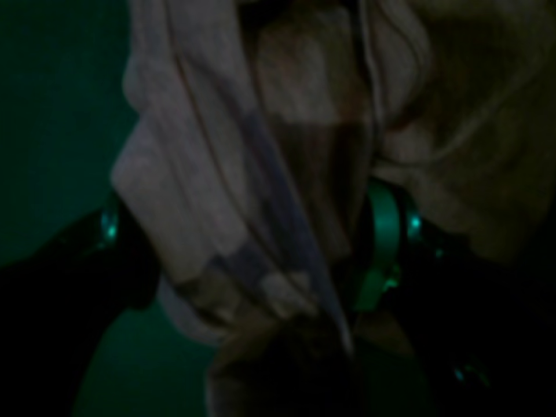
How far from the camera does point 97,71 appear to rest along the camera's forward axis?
0.476ft

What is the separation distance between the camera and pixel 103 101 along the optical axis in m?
0.15

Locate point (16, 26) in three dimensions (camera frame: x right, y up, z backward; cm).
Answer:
(-12.3, 8.5, -13.8)

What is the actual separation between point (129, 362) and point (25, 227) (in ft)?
0.35

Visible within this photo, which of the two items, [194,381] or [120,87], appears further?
[194,381]

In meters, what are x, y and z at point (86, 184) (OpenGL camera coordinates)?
(-0.104, 0.013, -0.163)

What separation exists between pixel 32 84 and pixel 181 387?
0.648ft

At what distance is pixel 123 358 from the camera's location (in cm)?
19.7

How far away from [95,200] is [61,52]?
0.240ft

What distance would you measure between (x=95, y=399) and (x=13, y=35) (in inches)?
9.03

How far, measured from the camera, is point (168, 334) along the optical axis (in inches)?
7.55

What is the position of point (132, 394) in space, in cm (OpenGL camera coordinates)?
(-10.0, -12.7, -20.6)

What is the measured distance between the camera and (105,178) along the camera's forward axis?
0.16 m

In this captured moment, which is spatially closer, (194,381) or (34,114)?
(34,114)

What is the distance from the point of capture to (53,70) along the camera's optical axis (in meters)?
0.14

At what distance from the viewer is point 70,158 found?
0.16 meters

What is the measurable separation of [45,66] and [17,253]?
0.11m

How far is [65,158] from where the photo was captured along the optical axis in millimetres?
158

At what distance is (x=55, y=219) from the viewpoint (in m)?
0.17

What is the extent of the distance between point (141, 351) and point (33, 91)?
16.1 cm
